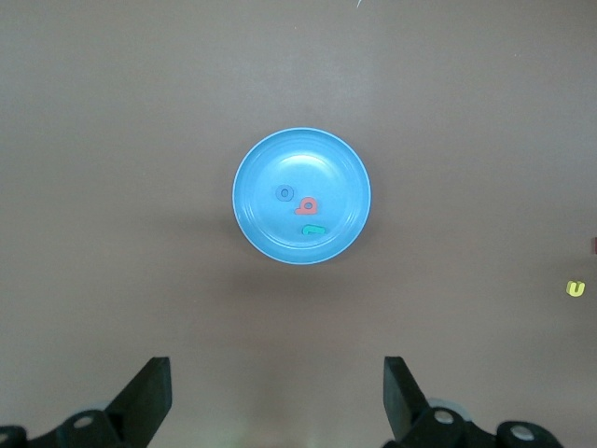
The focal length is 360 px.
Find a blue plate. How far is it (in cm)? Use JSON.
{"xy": [301, 191], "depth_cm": 53.5}
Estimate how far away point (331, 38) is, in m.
0.494
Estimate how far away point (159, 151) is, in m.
0.522
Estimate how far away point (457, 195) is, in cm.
54.6
